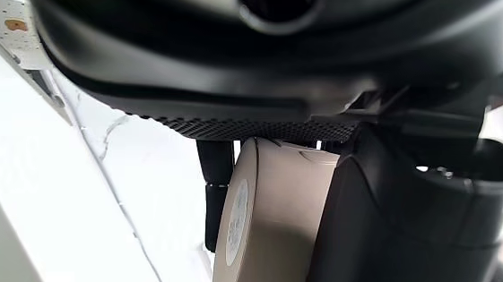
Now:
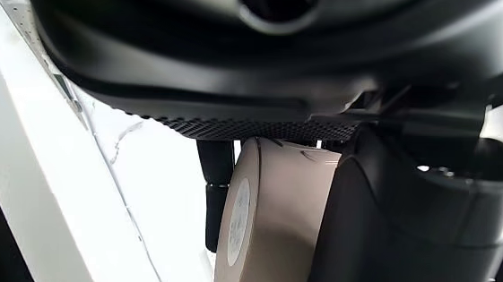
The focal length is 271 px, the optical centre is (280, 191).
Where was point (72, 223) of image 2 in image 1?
[27, 246]
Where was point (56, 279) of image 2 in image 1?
out of view
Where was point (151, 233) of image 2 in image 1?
[147, 229]
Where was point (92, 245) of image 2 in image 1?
[54, 267]
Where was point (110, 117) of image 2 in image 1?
[97, 111]
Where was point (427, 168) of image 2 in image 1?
on the gripper
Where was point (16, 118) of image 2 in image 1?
out of view
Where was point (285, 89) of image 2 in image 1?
on the gripper
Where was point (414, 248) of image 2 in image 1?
on the gripper
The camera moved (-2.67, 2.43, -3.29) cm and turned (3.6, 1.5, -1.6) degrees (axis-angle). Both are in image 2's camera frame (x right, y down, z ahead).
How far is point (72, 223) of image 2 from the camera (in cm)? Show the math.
In image 1: (27, 246)
Lens distortion: small
With the camera's turn undone = (27, 246) rotated by (-3.6, -1.5, 1.6) degrees = (8, 258)
Disparity in x = 8 - 72 = -64 px
Pixels from centre = 8 - 280 = -272 px
Depth = (focal length * move right - pixels from centre * move ahead) / disparity = (271 * (-2.67) - (-272) * (-3.29)) / (-64) = (-723.57 - 894.88) / (-64) = -1618.45 / (-64) = 25.3 cm
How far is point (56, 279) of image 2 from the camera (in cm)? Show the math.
In image 1: out of view, so can't triangulate
Depth: about 23.7 cm
